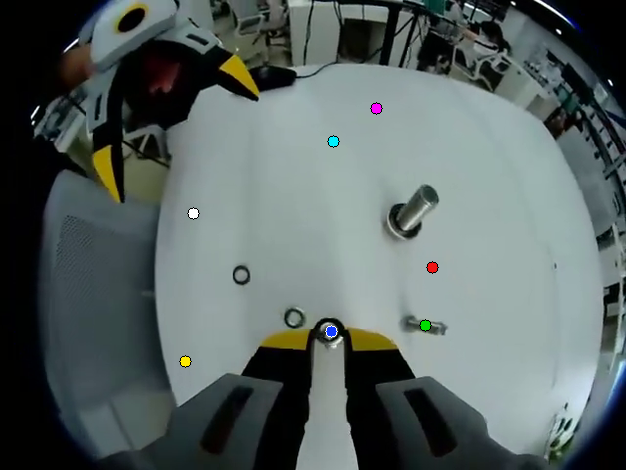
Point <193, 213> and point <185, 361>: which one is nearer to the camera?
Point <185, 361>
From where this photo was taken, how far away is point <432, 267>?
180 mm
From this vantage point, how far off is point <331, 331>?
125 mm
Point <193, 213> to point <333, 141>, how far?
183 mm
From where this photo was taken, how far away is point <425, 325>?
129 mm
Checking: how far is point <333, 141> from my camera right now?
228 mm
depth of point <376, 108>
252 mm
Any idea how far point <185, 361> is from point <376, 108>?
397 mm
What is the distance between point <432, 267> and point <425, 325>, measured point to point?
70 mm
